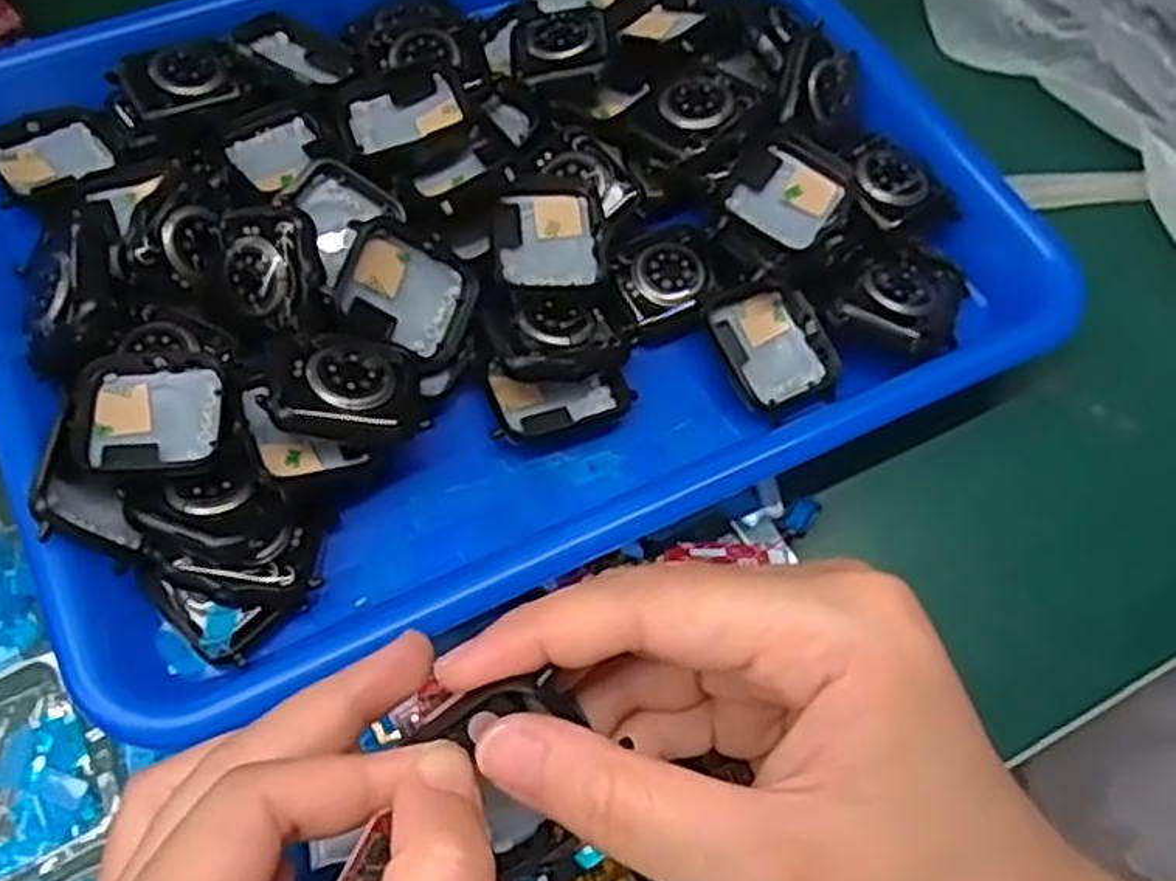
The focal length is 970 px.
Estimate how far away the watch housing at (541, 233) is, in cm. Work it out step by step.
Endpoints: (492, 238), (601, 238)
Physical size ≈ 3.5 cm
Size in pixels = 601 - 492 = 109 px
Depth = focal length * physical size / size in pixels = 970 * 3.5 / 109 = 31.1 cm
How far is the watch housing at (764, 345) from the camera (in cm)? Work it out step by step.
Endpoints: (743, 297), (798, 408)
Physical size ≈ 4.0 cm
Size in pixels = sqrt((798 - 743)^2 + (408 - 297)^2) = 124 px
Depth = focal length * physical size / size in pixels = 970 * 4.0 / 124 = 31.3 cm
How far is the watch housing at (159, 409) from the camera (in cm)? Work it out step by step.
Endpoints: (73, 414), (226, 414)
Physical size ≈ 4.3 cm
Size in pixels = 226 - 73 = 153 px
Depth = focal length * physical size / size in pixels = 970 * 4.3 / 153 = 27.3 cm
